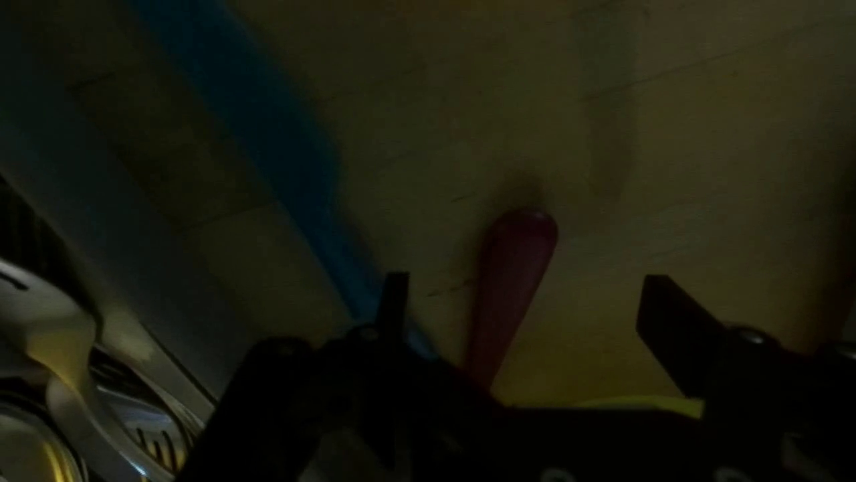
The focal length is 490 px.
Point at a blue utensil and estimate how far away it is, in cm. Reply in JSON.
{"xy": [287, 146], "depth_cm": 14.0}
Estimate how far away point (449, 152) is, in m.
0.145
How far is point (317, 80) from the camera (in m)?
0.130
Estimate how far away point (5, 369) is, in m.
0.136
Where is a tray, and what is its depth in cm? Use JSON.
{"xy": [134, 227], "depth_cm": 12.1}
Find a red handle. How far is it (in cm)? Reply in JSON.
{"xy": [507, 287], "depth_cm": 17.1}
